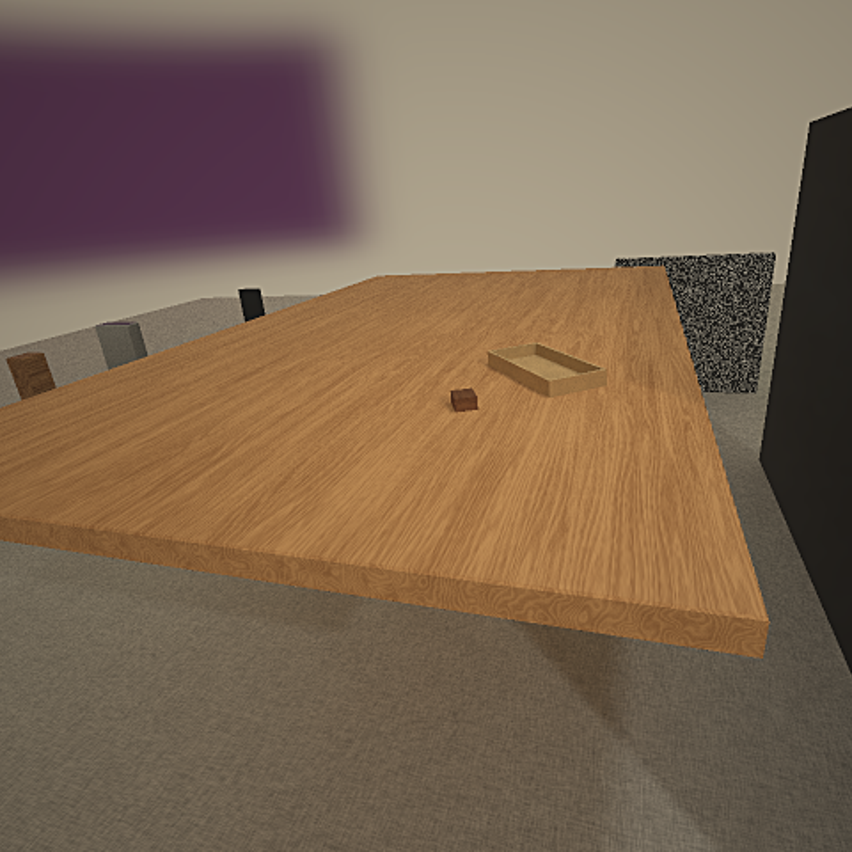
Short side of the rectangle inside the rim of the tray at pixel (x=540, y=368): 0.07 meters
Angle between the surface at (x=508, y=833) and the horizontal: 0°
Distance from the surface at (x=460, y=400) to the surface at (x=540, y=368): 0.17 meters
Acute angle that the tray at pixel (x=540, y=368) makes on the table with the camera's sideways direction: 70°
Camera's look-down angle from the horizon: 22°
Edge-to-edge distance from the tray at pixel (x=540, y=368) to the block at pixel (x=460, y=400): 0.08 meters
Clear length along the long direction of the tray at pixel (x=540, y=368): 0.16 meters
